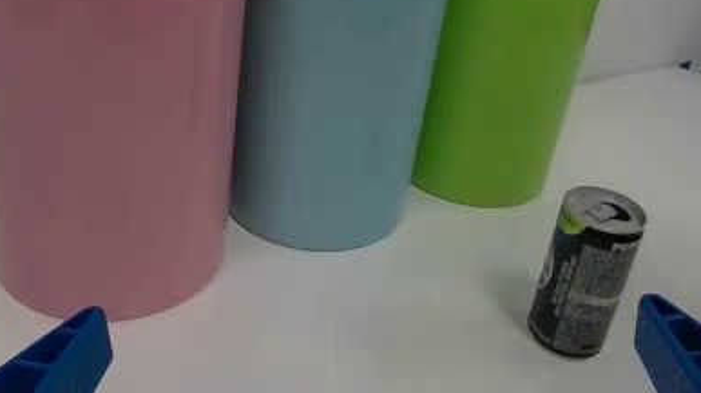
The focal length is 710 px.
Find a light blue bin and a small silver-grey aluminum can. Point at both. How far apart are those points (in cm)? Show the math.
Light blue bin: pixel (334, 76), depth ~ 46.6 cm
Small silver-grey aluminum can: pixel (585, 272), depth ~ 42.9 cm
Gap across the image ~ 19.6 cm
Depth gap = 46.6 - 42.9 = 3.7 cm
Distance = sqrt(gap across the image**2 + depth gap**2) = sqrt(19.6**2 + 3.7**2) = 19.9 cm
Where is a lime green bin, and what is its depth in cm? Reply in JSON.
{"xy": [506, 58], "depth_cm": 56.5}
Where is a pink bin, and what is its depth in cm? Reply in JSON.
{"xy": [102, 107], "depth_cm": 37.4}
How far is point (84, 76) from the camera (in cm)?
36.6
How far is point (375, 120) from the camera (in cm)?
49.4
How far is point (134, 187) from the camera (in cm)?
40.1
